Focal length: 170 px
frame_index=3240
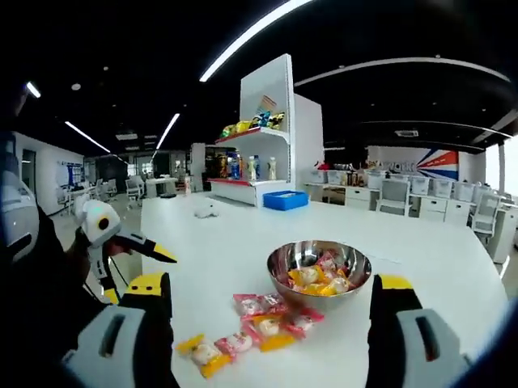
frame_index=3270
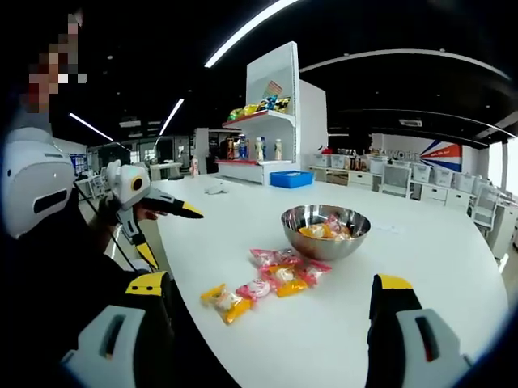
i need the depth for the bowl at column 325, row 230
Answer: 0.36 meters
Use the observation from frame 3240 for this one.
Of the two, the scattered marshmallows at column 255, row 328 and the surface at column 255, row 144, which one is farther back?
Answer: The surface at column 255, row 144
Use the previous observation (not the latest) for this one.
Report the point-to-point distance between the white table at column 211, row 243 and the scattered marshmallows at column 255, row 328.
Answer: 0.41 meters
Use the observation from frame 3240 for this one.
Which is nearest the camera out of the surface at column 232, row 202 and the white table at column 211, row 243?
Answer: The white table at column 211, row 243
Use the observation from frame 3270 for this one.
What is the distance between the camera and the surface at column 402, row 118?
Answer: 4.09 meters
